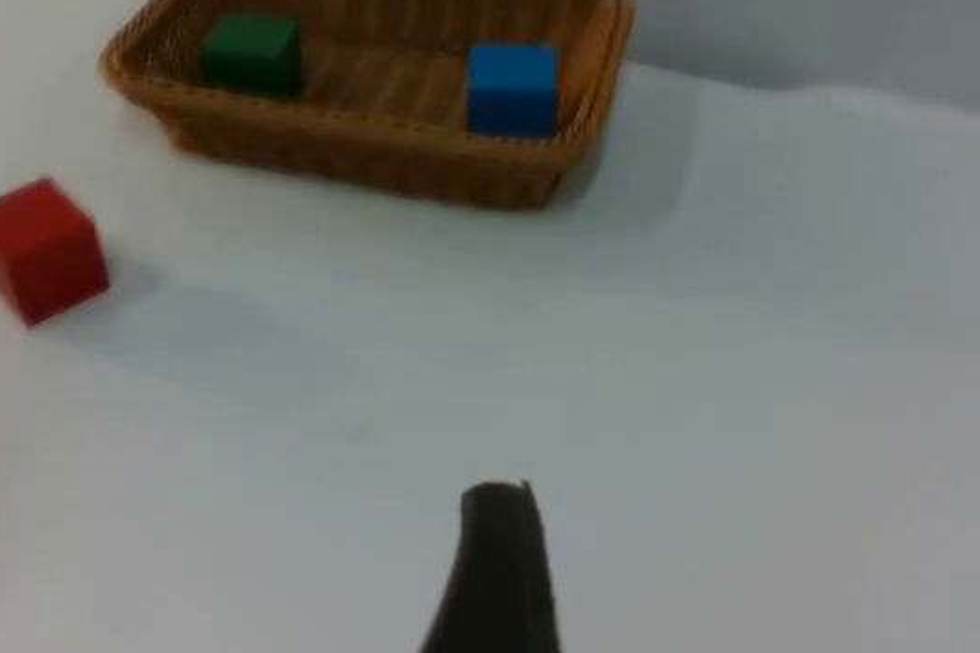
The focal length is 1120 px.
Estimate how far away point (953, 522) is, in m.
0.487
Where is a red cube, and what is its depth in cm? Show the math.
Location: (39, 251)
Edge pixels: (14, 191), (64, 308)
Apparent size = sqrt((64 - 14)^2 + (308 - 191)^2) = 127 px
True size ≈ 6.5 cm
Distance from the camera = focal length * true size / apparent size = 1120 * 6.5 / 127 = 57.3 cm
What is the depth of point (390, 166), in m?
0.639
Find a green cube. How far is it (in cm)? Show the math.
Location: (248, 50)
Edge pixels: (203, 47), (300, 60)
Apparent size = sqrt((300 - 203)^2 + (60 - 47)^2) = 98 px
True size ≈ 5.9 cm
Distance from the camera = focal length * true size / apparent size = 1120 * 5.9 / 98 = 67.4 cm
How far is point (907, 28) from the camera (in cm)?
70.4
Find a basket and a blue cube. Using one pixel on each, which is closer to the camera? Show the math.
Basket: at (392, 26), depth ≈ 75.7 cm
Blue cube: at (513, 78), depth ≈ 63.5 cm
Compare the depths: 63.5 < 75.7
Closer: blue cube
